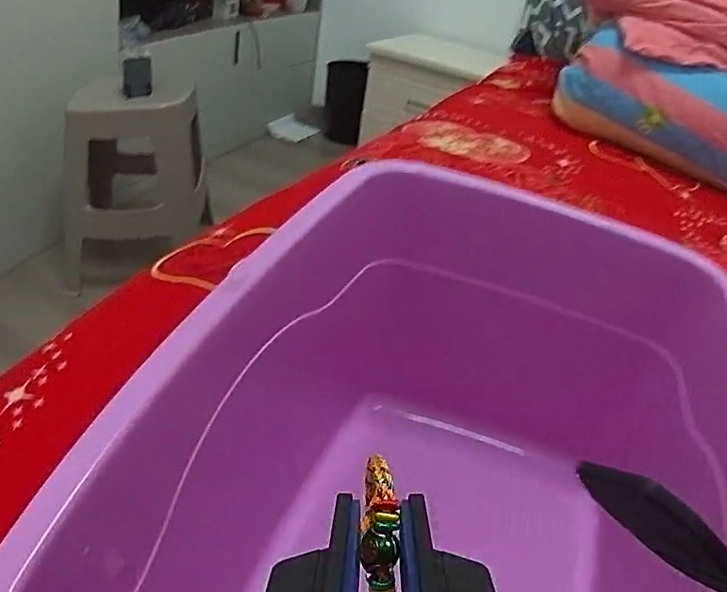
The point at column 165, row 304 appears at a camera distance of 0.518 m.
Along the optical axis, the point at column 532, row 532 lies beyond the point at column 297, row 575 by 0.270 m.
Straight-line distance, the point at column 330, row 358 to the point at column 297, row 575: 0.268 m.
